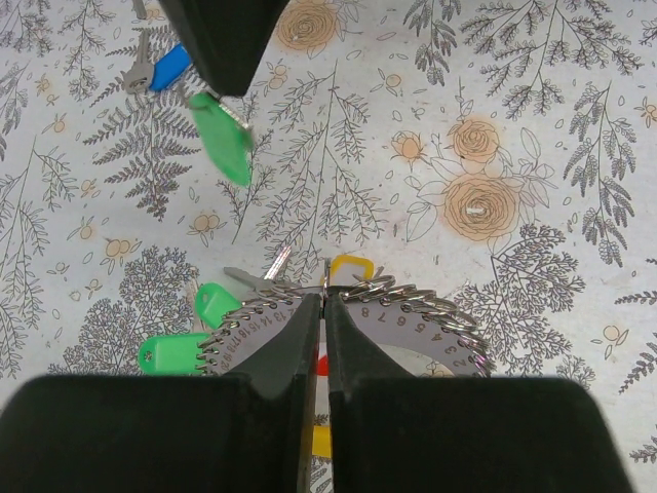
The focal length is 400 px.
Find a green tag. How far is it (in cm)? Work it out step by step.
Position in the image: (216, 302)
Endpoints: (199, 318), (226, 291)
Size in the image = sqrt((226 - 199)**2 + (318 - 291)**2) = 38 px
Actual size ~ 2.1 cm
Distance = focal length * actual size / size in the image = 400 * 2.1 / 38 = 22.1 cm
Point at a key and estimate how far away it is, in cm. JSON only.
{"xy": [138, 77], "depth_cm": 27.9}
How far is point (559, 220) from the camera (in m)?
0.215
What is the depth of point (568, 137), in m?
0.226
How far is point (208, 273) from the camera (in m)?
0.236
